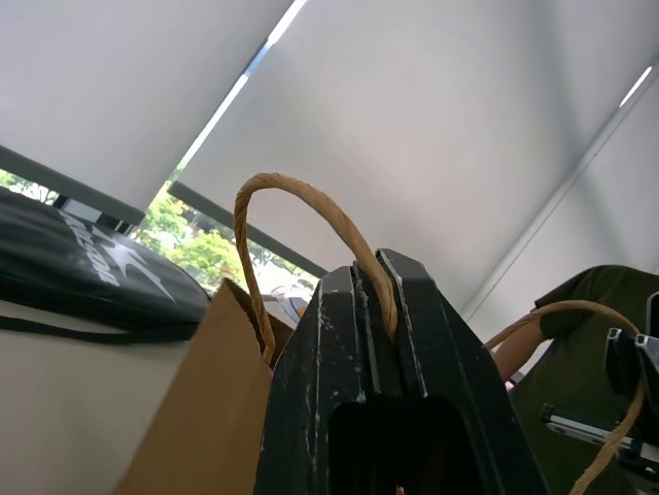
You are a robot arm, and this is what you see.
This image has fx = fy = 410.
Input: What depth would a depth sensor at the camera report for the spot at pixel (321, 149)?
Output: 0.938 m
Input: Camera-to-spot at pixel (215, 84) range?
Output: 0.723 m
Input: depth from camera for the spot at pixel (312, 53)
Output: 0.813 m
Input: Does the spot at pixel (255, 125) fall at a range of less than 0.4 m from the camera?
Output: no
